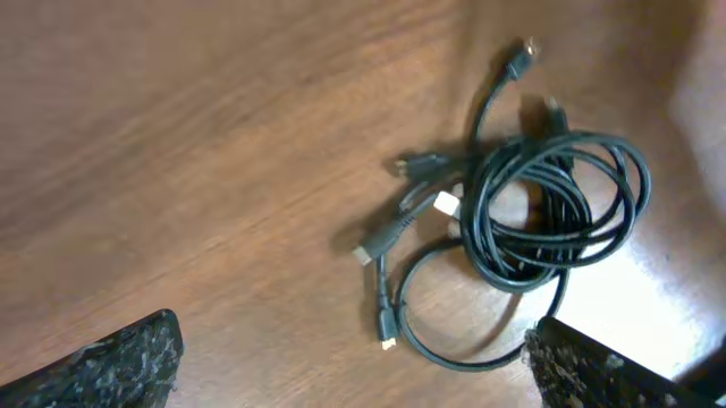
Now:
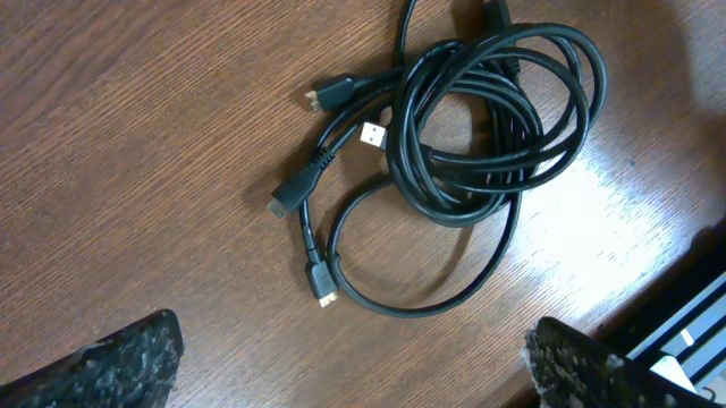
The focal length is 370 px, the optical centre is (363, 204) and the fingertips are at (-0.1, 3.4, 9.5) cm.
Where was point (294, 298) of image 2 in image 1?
[358, 338]
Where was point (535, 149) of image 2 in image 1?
[584, 233]
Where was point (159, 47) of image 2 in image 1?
[285, 111]
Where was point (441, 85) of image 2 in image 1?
[512, 171]
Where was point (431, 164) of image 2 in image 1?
[494, 234]
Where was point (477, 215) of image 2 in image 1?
[529, 284]
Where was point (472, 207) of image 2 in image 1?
[528, 276]
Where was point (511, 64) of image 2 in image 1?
[566, 160]
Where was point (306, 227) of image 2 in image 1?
[381, 275]
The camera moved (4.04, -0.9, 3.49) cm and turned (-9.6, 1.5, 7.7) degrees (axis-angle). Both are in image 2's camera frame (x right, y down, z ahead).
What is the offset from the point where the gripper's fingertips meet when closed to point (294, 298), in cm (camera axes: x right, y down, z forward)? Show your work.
Match in image 1: (358, 338)
Lens distortion: small
Corrected for the turn = (358, 338) rotated by (9.6, -1.5, -7.7) degrees = (362, 272)
Disparity in x = 362 − 294 = 68 px
Pixels from centre = 362 − 363 = -1 px
Depth = (focal length × move right − pixels from centre × move ahead) ÷ disparity = (370 × 4.04 − (-1) × 3.49) ÷ 68 = (1494.8 − (-3.49)) ÷ 68 = 1498.29 ÷ 68 = 22.0 cm
Right of the camera = (x − centre x) × depth ÷ focal length = (294 − 363) × 22.0 ÷ 370 = -4.1 cm
Down from the camera = (y − centre y) × depth ÷ focal length = (298 − 204) × 22.0 ÷ 370 = 5.6 cm
From the fingertips = (right, down, depth) − fingertips = (-4.1, 5.6, 22.0) − (-0.1, 3.4, 9.5) = (-4.0, 2.2, 12.5) cm
Between the fingers? no
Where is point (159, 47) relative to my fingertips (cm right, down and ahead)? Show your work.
Match in image 1: (285, 111)
Lens distortion: small
Corrected for the turn = (285, 111) rotated by (9.6, -1.5, -7.7) degrees = (253, 54)
Disparity in x = 253 − 159 = 94 px
Pixels from centre = 253 − 363 = -110 px
Depth = (focal length × move right − pixels from centre × move ahead) ÷ disparity = (370 × 4.04 − (-110) × 3.49) ÷ 94 = (1494.8 − (-383.9)) ÷ 94 = 1878.7 ÷ 94 = 20.0 cm
Right of the camera ≈ -11.3 cm
Down from the camera ≈ -8.6 cm
From the fingertips = (right, down, depth) − fingertips = (-11.3, -8.6, 20.0) − (-0.1, 3.4, 9.5) = (-11.2, -12.0, 10.5) cm
Between the fingers? no
